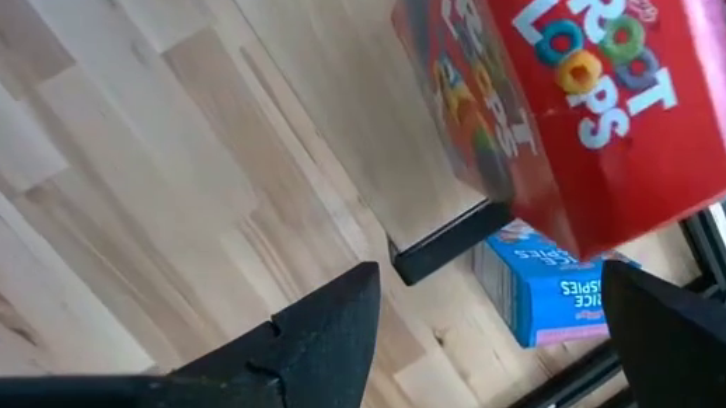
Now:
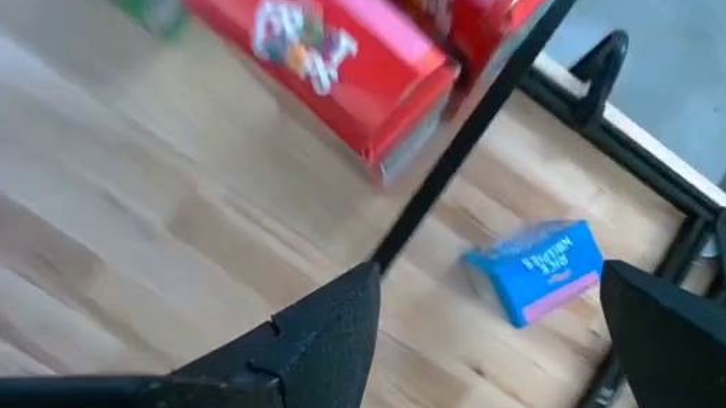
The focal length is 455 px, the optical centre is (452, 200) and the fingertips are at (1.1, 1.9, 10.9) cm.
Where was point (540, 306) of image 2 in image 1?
[554, 335]
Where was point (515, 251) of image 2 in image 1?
[548, 260]
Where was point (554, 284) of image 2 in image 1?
[580, 319]
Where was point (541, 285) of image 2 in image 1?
[569, 315]
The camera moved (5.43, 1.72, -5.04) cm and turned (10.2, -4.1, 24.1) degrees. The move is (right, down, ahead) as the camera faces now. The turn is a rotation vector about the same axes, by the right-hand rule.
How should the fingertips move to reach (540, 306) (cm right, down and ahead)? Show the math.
Match in image 1: (554, 335)
Lens distortion: small
Without the rotation = (554, 335) rotated by (-10.2, 4.1, -24.1) degrees = (664, 364)
Parallax in x = 664 - 540 = 124 px
Pixels from centre = 664 - 452 = 212 px
Depth = (focal length · move right - pixels from centre · move ahead) / parallax = (455 · 5.43 - 212 · (-5.04)) / 124 = (2470.65 - (-1068.48)) / 124 = 3539.13 / 124 = 28.5 cm
Right of the camera = (x - centre x) · depth / focal length = (540 - 452) · 28.5 / 455 = 5.5 cm
Down from the camera = (y - centre y) · depth / focal length = (306 - 200) · 28.5 / 455 = 6.6 cm
From the fingertips = (right, down, depth) - fingertips = (5.5, 6.6, 28.5) - (1.1, 1.9, 10.9) = (4.4, 4.7, 17.6) cm
Is that point where the fingertips would close? no
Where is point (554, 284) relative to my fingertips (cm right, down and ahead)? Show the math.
Match in image 1: (580, 319)
Lens distortion: small
Without the rotation = (580, 319) rotated by (-10.2, 4.1, -24.1) degrees = (682, 336)
Parallax in x = 682 - 554 = 128 px
Pixels from centre = 682 - 452 = 230 px
Depth = (focal length · move right - pixels from centre · move ahead) / parallax = (455 · 5.43 - 230 · (-5.04)) / 128 = (2470.65 - (-1159.2)) / 128 = 3629.85 / 128 = 28.4 cm
Right of the camera = (x - centre x) · depth / focal length = (554 - 452) · 28.4 / 455 = 6.4 cm
Down from the camera = (y - centre y) · depth / focal length = (284 - 200) · 28.4 / 455 = 5.2 cm
From the fingertips = (right, down, depth) - fingertips = (6.4, 5.2, 28.4) - (1.1, 1.9, 10.9) = (5.3, 3.3, 17.5) cm
Is that point where the fingertips would close? no
